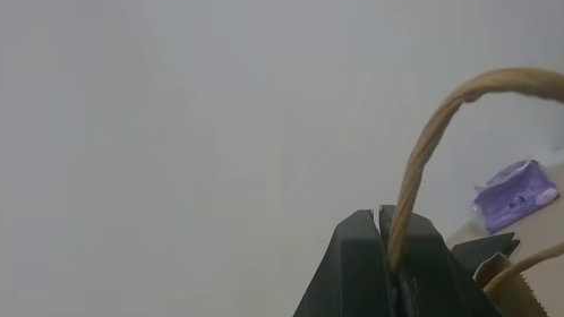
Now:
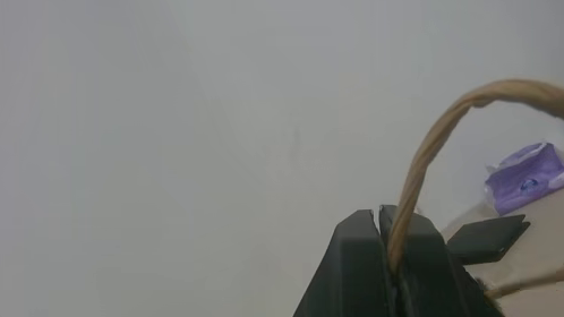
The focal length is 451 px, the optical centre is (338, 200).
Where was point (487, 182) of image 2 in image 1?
[476, 202]
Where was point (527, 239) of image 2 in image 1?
[517, 257]
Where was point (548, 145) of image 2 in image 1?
[533, 162]
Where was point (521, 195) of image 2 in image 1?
[510, 212]
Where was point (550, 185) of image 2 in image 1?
[538, 201]
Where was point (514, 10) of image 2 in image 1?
[491, 33]
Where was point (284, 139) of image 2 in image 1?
[273, 170]
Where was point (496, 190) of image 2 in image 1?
[485, 209]
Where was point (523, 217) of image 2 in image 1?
[513, 235]
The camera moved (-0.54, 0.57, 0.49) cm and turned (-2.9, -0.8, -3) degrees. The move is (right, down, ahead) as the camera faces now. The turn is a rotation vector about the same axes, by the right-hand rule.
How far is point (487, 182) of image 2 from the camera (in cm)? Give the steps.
Match in image 1: (476, 202)
Lens distortion: small
Corrected for the turn = (476, 202) rotated by (2.9, 0.8, 3) degrees = (483, 187)
Disparity in y = 187 - 182 = 5 px, too small to triangulate
Depth by eye ≈ 70.9 cm
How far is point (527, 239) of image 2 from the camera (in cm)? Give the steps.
Match in image 1: (517, 257)
Lens distortion: small
Corrected for the turn = (517, 257) rotated by (2.9, 0.8, 3) degrees = (521, 244)
Disparity in x = 521 - 527 = -6 px, too small to triangulate
Depth by eye ≈ 56.4 cm
